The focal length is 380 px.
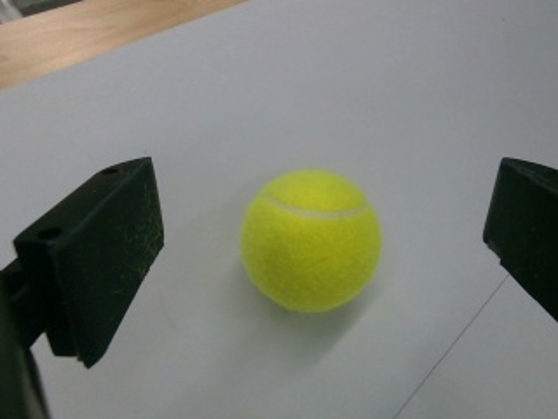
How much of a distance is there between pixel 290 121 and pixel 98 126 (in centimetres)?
12.5

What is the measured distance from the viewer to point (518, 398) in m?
0.18

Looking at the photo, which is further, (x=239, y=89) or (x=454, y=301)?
(x=239, y=89)

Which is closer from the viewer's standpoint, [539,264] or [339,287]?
[539,264]

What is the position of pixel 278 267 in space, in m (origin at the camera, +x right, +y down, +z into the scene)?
(0.000, 0.024, 0.155)

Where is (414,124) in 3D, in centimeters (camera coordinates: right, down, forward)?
(10.1, -6.3, 27.7)

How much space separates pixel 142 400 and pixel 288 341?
0.07m

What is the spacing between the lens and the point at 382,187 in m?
0.24

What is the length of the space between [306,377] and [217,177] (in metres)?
0.12

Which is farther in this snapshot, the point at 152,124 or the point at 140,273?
the point at 152,124

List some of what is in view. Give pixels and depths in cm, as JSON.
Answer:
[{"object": "ball", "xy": [311, 240], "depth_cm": 15.1}]

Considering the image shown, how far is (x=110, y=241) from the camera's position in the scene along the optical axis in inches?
3.02

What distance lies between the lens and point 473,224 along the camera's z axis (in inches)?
9.26

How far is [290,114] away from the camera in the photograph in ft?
0.88

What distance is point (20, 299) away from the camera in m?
0.06

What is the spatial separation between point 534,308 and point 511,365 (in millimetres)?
40

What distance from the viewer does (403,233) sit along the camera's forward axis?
0.23m

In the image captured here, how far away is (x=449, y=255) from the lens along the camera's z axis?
0.727 ft
